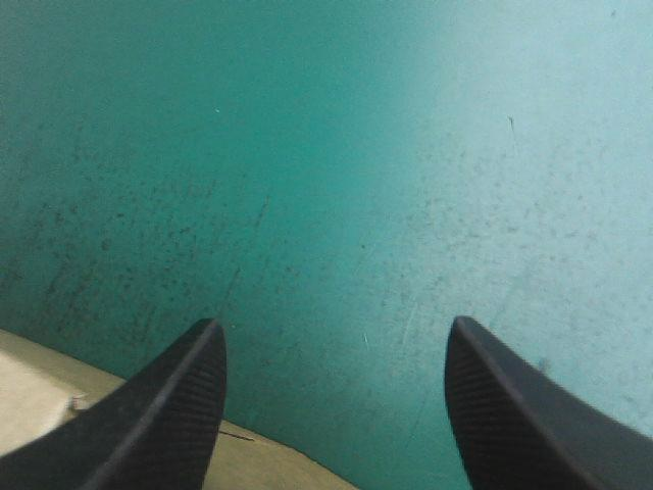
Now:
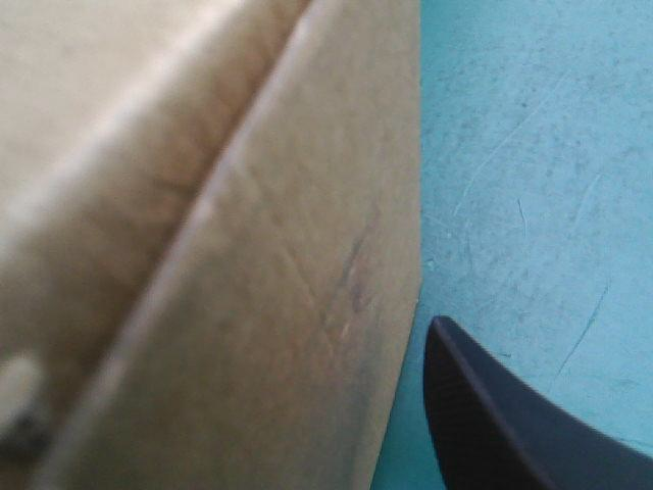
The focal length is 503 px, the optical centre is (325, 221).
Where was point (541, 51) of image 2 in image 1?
[373, 200]
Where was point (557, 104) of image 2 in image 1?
[387, 245]
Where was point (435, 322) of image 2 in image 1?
on the gripper
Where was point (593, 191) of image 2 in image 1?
[414, 317]
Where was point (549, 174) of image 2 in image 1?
[383, 305]
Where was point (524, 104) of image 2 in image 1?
[364, 247]
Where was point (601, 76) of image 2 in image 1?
[417, 217]
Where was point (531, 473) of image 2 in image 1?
on the gripper
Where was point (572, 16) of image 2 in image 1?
[394, 167]
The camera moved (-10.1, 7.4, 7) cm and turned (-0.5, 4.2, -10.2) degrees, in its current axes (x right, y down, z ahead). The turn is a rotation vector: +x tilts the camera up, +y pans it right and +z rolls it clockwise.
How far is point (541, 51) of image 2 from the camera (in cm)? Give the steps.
Same point in image 1: (373, 200)
Lens distortion: small
Corrected for the turn = (373, 200) rotated by (0.5, -4.2, 10.2) degrees = (340, 201)
Shift in x = 340 - 541 = -201 px
Pixels from centre = 340 - 325 = 15 px
Depth = (focal length × move right - pixels from centre × move ahead) / shift = (503 × (-10.1) - 15 × 7) / (-201) = (-5080.3 - 105) / (-201) = -5185.3 / (-201) = 25.8 cm
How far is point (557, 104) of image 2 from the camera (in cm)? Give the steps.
Same point in image 1: (387, 245)
Lens distortion: small
Corrected for the turn = (387, 245) rotated by (0.5, -4.2, 10.2) degrees = (345, 248)
Shift in x = 345 - 557 = -212 px
Pixels from centre = 345 - 325 = 20 px
Depth = (focal length × move right - pixels from centre × move ahead) / shift = (503 × (-10.1) - 20 × 7) / (-212) = (-5080.3 - 140) / (-212) = -5220.3 / (-212) = 24.6 cm
